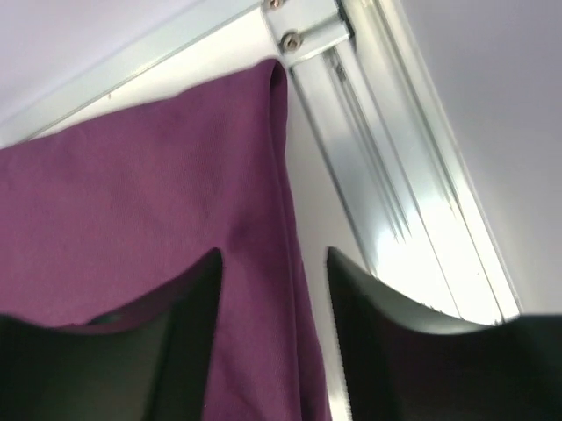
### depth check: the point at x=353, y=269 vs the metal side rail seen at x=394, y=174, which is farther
The metal side rail seen at x=394, y=174.

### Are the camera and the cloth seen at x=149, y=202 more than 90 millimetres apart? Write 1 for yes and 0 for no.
1

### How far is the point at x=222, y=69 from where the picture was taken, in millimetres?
214 millimetres.

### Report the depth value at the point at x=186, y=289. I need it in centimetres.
9.6 centimetres.

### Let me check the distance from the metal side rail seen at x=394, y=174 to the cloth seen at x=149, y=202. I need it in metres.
0.142 metres.

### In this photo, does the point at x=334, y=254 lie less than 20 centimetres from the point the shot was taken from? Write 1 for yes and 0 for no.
1

